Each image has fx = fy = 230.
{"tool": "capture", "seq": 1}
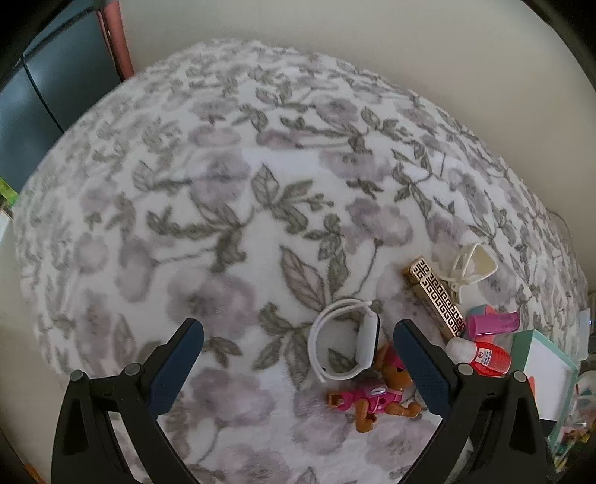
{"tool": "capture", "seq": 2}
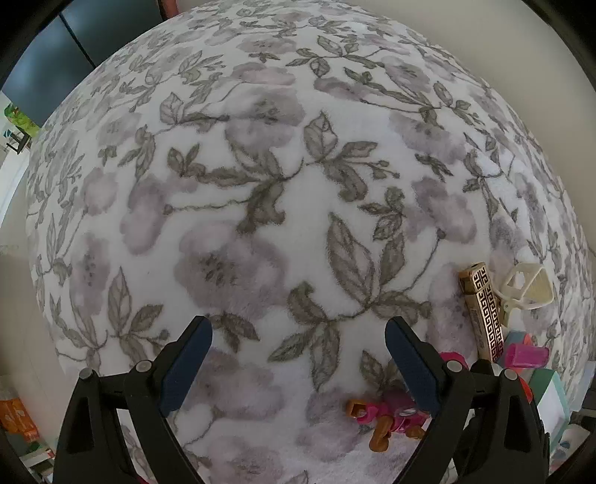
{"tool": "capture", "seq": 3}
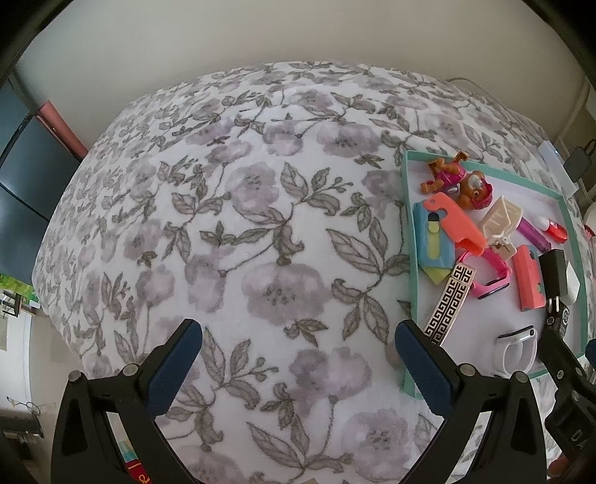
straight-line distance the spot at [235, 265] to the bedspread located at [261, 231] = 4.3 centimeters
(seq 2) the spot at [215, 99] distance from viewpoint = 16.1 centimeters
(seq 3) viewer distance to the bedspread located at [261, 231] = 22.8 centimeters
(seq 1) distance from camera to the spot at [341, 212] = 20.1 centimeters
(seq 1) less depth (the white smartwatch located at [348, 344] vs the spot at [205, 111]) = the white smartwatch located at [348, 344]
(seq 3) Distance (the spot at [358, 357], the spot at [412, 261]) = 9.3 centimeters
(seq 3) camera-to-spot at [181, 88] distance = 43.5 centimeters
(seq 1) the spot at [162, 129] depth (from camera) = 23.5 centimeters
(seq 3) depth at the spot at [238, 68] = 41.2 centimeters
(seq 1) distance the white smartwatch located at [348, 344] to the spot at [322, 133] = 22.3 centimeters
